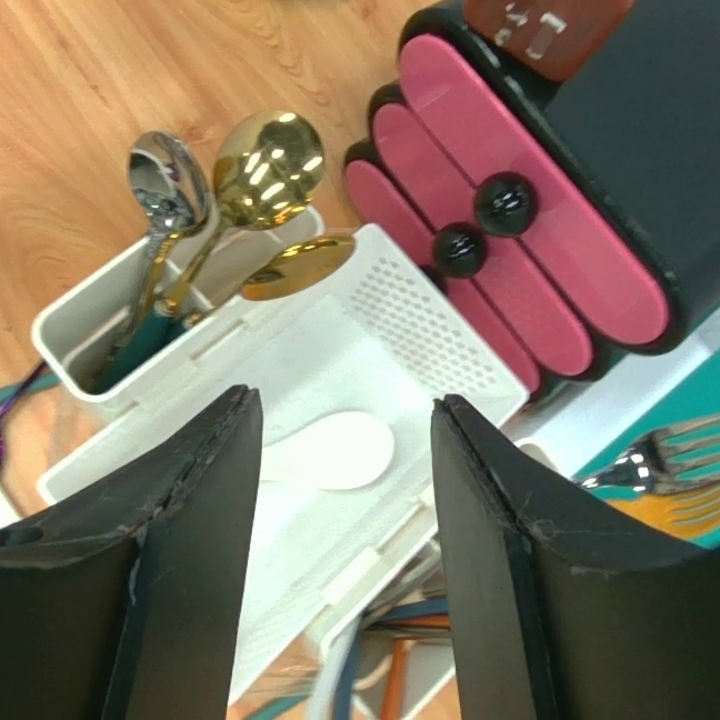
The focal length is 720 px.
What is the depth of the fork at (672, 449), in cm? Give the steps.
Actual span ≈ 2.6 cm
Edges: (667, 426), (684, 492)
Span in pixels = sqrt((684 - 667)^2 + (492 - 426)^2) = 68 px
Distance from the camera = focal length * actual span / span in pixels = 720 * 2.6 / 68 = 27.5 cm
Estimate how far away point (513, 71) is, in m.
0.31
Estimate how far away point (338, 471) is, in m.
0.42
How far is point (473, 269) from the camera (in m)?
0.38
